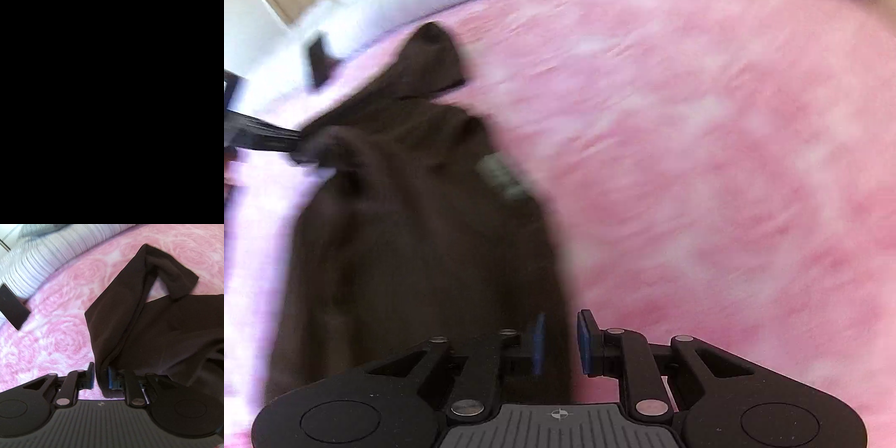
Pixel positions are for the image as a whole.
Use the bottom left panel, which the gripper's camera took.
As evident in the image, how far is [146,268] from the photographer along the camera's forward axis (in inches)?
8.83

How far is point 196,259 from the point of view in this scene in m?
0.20

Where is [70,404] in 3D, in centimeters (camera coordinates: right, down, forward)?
(-2.1, 3.6, 5.8)

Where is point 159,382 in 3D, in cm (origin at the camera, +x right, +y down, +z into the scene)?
(3.6, 3.4, 8.7)

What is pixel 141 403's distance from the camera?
0.06 m

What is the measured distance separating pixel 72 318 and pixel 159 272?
19.5 cm

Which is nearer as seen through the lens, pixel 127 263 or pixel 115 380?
pixel 115 380

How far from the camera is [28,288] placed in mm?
299

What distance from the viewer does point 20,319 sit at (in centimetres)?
30.4

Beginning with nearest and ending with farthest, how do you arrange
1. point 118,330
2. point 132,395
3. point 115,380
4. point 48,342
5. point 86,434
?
point 86,434 < point 132,395 < point 115,380 < point 118,330 < point 48,342

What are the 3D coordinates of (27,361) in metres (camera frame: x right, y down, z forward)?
(-0.213, 0.065, 0.268)

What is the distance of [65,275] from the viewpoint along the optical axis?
30.3 centimetres

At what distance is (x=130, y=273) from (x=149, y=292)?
52 mm

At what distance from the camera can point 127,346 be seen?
0.659 ft

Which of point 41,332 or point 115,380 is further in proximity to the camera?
point 41,332

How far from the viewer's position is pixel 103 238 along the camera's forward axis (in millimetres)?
297

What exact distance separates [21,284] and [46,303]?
11.6cm

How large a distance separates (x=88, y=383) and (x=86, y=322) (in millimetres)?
150

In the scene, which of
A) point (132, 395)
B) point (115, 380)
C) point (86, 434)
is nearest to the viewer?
point (86, 434)

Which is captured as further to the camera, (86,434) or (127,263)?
(127,263)

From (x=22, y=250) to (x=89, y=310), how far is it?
0.35 m

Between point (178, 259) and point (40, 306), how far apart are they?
355 mm

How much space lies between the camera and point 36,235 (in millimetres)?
274
